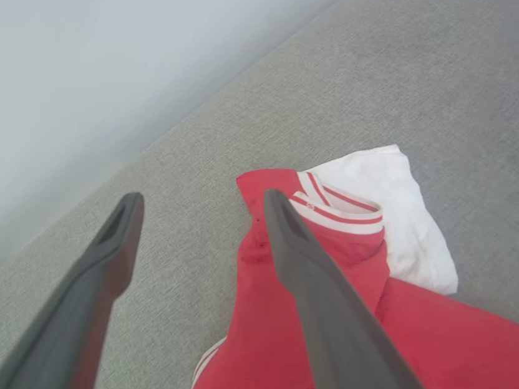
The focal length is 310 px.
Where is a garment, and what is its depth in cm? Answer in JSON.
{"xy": [370, 172], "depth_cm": 26.8}
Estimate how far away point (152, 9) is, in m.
0.398
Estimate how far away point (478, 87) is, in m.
0.288
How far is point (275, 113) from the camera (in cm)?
33.3
